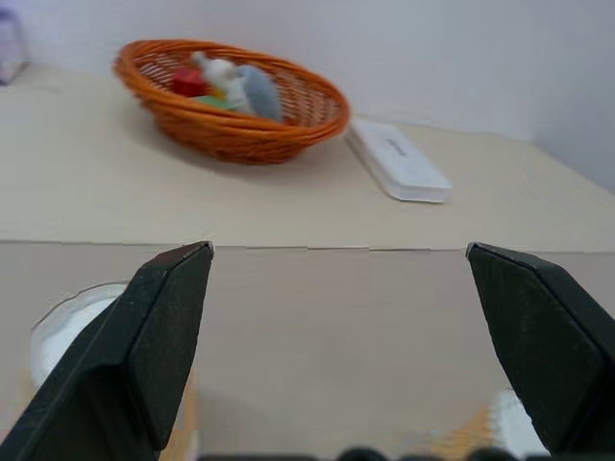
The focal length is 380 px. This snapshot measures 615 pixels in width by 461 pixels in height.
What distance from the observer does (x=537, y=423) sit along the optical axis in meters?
0.073

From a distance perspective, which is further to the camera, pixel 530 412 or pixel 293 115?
pixel 293 115

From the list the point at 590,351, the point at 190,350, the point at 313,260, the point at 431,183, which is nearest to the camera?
the point at 590,351

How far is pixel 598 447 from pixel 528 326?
0.022 meters

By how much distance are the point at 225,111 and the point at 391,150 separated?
0.248m

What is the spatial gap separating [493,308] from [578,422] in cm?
3.0

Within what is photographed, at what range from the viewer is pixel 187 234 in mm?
324

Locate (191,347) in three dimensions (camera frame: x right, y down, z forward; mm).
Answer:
(-26, 26, 86)

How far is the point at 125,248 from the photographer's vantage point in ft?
0.963

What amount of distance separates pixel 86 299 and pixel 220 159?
0.312m

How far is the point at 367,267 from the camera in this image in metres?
0.347

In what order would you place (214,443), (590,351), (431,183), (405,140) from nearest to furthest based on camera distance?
(590,351), (214,443), (431,183), (405,140)

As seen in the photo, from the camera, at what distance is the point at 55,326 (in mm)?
136

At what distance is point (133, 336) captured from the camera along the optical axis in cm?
6.0

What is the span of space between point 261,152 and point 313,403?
279mm

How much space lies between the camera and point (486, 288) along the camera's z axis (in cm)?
9.4

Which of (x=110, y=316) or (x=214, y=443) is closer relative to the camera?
(x=110, y=316)

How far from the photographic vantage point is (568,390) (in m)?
0.065

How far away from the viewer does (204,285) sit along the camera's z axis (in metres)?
0.096

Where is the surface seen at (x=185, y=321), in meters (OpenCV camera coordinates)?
(-0.026, 0.020, 0.082)

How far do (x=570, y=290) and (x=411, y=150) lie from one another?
504 millimetres

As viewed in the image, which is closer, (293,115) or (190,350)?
(190,350)

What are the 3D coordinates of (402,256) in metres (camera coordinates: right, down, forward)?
(0.092, 0.026, 0.374)
